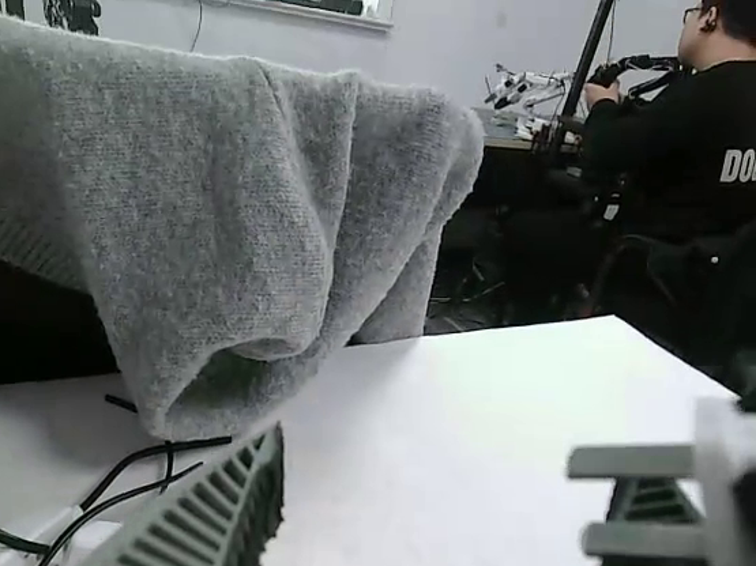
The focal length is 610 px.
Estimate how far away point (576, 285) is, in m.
1.748
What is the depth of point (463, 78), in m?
1.999
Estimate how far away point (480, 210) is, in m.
1.841
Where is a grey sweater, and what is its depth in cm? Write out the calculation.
Position in the image: (199, 200)
Edge pixels: (128, 390), (187, 53)
Apparent size = sqrt((187 - 128)^2 + (390 - 53)^2) = 342 px
True size ≈ 20.0 cm
Depth = focal length * true size / apparent size = 610 * 20.0 / 342 = 35.7 cm
